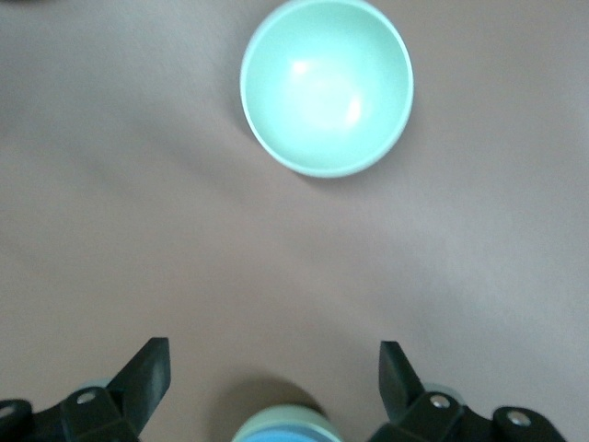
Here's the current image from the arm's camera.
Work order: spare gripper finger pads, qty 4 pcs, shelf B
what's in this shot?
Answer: A mint green bowl on a plain greyish surface, with black gripper fingers and a round pale green and blue object at the bottom edge.
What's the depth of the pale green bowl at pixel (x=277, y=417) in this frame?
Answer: 36.2cm
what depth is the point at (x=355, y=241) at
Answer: 35.6cm
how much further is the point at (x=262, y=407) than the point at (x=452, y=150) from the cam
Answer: 5.5cm
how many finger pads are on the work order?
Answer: 4 pcs
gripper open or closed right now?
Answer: Open
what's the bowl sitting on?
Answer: A plain greyish surface
